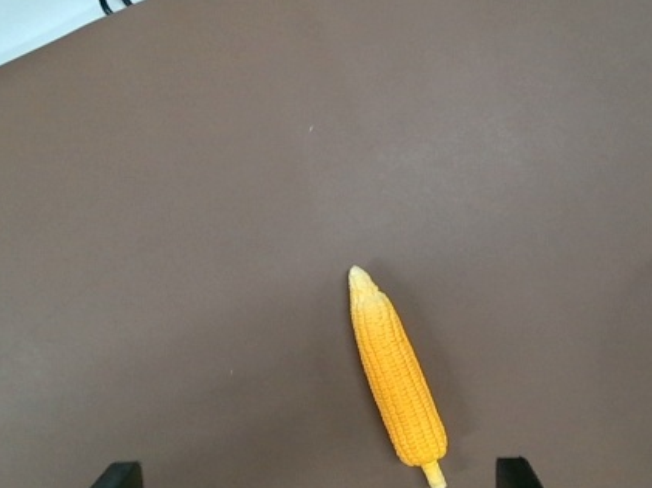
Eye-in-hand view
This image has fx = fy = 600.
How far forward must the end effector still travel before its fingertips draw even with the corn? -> 13.3in
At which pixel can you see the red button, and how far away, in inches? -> I don't see a red button.
